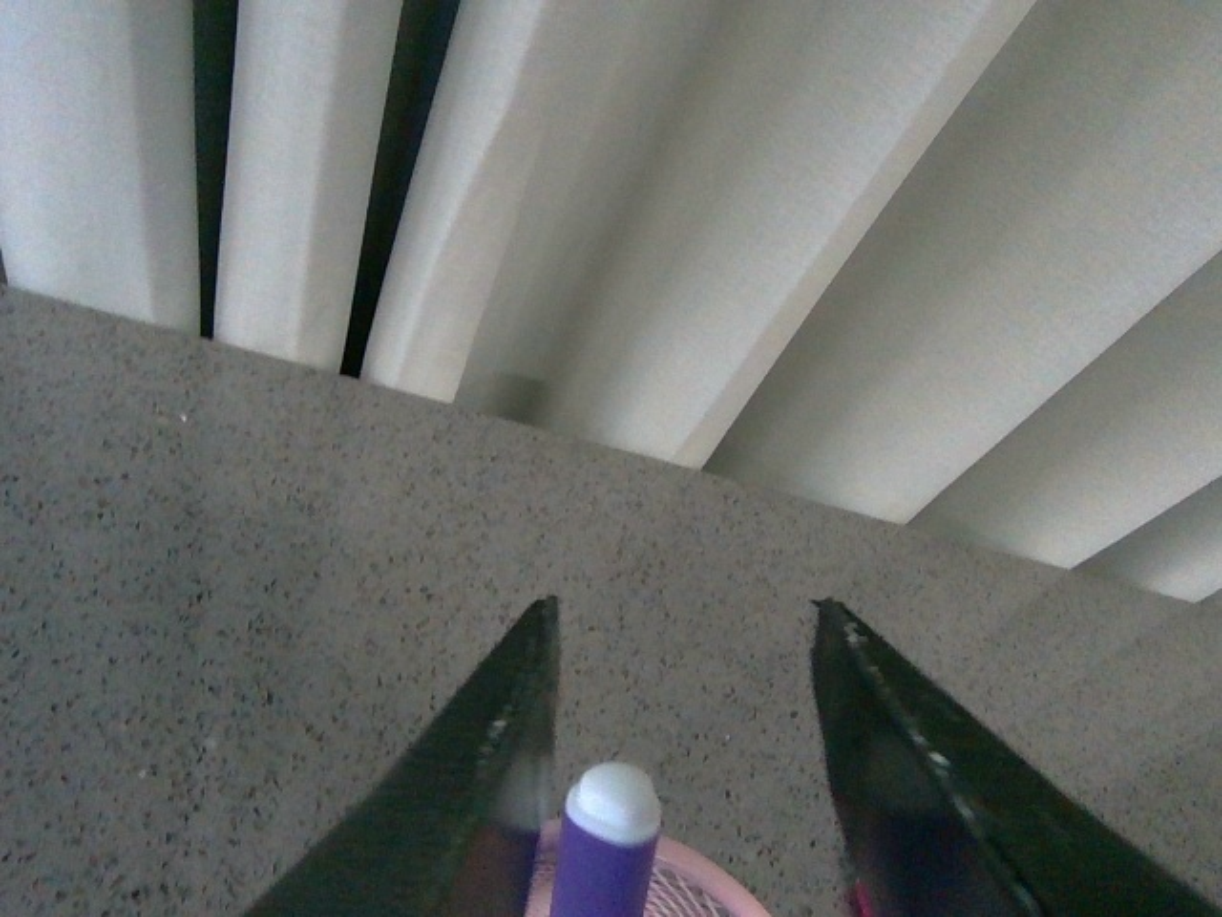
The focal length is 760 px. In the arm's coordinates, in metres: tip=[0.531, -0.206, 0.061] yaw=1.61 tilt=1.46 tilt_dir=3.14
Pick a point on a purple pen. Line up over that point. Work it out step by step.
Purple pen: pixel (613, 810)
Where the gripper would land: (580, 764)
Offset right in the image ≈ 0.005 m
Offset up in the image ≈ -0.007 m
Image right, in the arm's axes = (cos(yaw), sin(yaw)) = (cos(1.61), sin(1.61)) = (-0.039, 0.999)
Image up, in the arm's axes = (-sin(yaw), cos(yaw)) = (-0.999, -0.039)
Move = offset right * image right + offset up * image up = 0.005 * (-0.039, 0.999) + (-0.007) * (-0.999, -0.039) = (0.007, 0.005) m
Target = tip + move = (0.531, -0.206) + (0.007, 0.005) = (0.538, -0.201) m
Distance to move = sqrt(0.007^2 + 0.005^2) = 0.009 m
Lined up before moving (within 0.02 m)? 0.009 < 0.02, so yes
